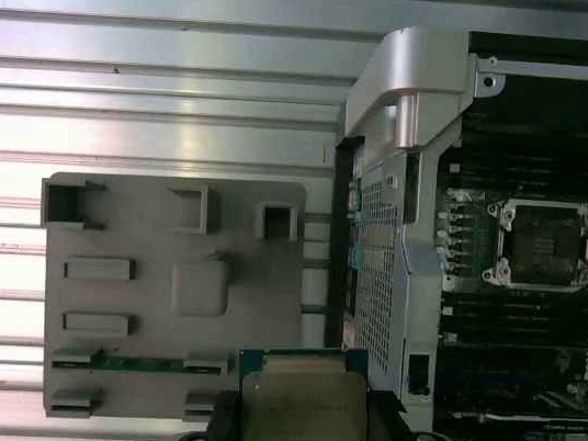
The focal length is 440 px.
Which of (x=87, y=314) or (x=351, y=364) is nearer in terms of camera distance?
(x=351, y=364)

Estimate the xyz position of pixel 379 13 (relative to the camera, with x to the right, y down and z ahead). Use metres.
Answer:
(0.073, -0.178, 0.385)

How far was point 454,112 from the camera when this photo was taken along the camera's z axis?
218 millimetres

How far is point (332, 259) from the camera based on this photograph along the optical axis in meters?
0.365

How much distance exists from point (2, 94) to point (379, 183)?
0.324 m

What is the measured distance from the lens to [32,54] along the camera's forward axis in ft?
1.198

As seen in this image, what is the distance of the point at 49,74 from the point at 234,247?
0.216m

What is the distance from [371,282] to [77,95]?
290 millimetres

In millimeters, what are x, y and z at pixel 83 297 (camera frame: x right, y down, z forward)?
(-177, 65, 356)

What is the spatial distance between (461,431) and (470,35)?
255mm

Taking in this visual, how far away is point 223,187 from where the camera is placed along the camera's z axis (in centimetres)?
36.9

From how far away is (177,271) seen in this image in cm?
22.9

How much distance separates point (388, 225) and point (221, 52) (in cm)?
22.4

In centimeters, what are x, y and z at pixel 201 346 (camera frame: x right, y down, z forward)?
(-7.9, 10.8, 36.4)

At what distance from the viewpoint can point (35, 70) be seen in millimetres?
365

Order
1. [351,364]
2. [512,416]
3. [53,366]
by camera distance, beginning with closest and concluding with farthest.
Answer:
[351,364], [512,416], [53,366]

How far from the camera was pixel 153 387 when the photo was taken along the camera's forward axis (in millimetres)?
361

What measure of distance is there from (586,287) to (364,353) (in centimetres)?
30.6

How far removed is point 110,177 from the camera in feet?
1.187

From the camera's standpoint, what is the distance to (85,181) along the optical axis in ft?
1.081

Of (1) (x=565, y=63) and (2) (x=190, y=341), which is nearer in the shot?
(1) (x=565, y=63)

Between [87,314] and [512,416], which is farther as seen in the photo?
[87,314]

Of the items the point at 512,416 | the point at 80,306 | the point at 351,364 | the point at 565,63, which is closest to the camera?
the point at 351,364
